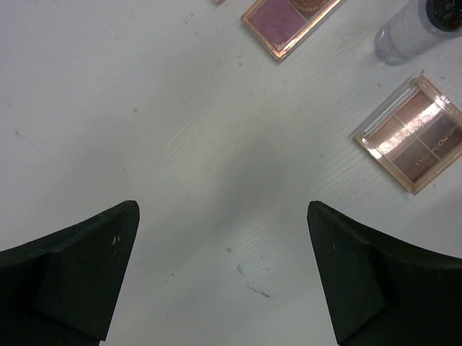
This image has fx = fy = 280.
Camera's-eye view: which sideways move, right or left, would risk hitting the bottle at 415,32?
right

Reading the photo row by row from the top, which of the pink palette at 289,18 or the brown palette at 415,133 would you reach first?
the pink palette

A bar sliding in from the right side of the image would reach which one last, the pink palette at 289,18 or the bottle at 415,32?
the pink palette

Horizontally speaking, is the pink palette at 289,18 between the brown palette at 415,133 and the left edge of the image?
yes

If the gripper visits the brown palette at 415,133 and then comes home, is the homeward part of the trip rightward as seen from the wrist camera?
no

